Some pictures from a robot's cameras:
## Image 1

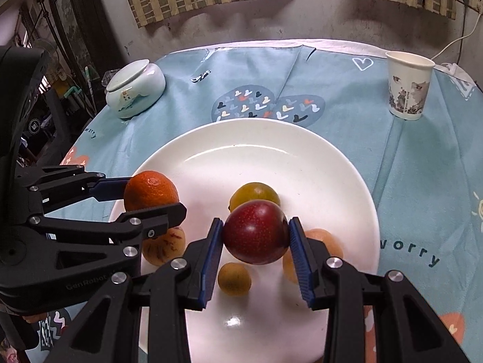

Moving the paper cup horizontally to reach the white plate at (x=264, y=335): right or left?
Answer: left
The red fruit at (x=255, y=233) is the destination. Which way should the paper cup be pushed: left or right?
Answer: left
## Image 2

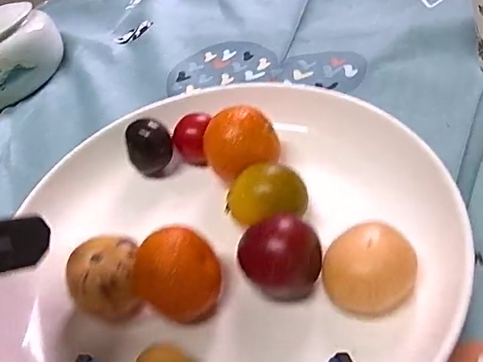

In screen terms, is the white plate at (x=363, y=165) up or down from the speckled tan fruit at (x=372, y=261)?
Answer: up
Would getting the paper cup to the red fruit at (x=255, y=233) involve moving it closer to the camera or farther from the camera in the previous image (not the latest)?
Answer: closer
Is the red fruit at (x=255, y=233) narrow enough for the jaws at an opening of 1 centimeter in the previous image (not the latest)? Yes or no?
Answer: no
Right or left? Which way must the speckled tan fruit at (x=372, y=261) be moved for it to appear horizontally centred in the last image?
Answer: left
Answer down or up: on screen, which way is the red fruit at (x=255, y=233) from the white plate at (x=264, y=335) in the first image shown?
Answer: up
